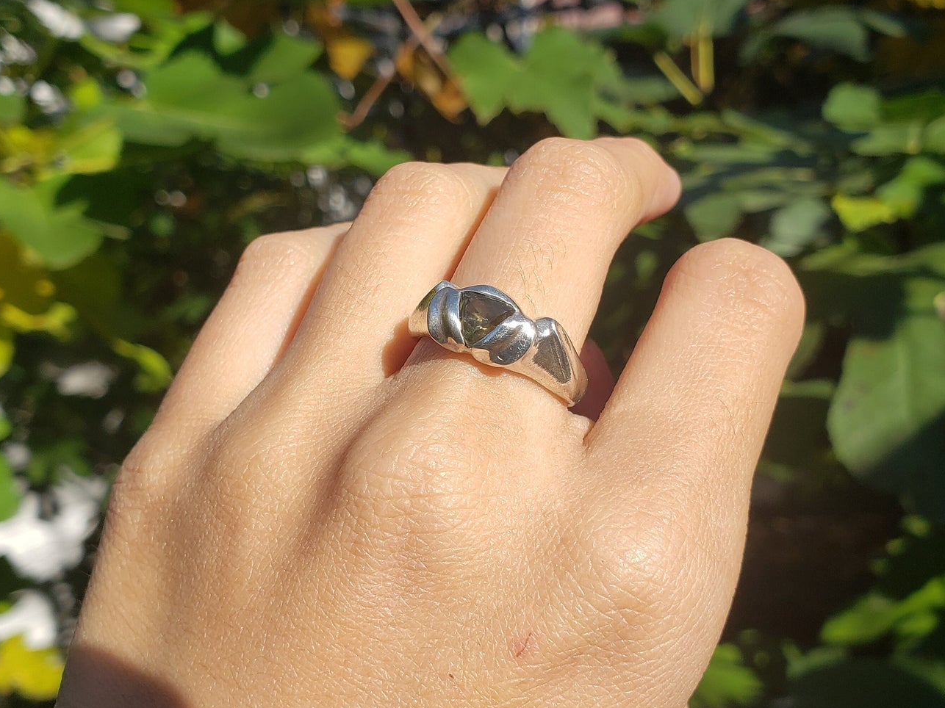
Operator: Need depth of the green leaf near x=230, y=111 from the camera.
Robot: 51.4 centimeters
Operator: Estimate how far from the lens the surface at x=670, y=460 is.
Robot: 34.1 centimeters
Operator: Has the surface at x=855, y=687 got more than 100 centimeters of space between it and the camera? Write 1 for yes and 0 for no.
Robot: 0
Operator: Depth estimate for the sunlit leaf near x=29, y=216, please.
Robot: 46.2 centimeters
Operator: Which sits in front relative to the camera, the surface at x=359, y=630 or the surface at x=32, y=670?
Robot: the surface at x=359, y=630
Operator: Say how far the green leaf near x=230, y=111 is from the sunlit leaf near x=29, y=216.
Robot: 10.5 centimeters
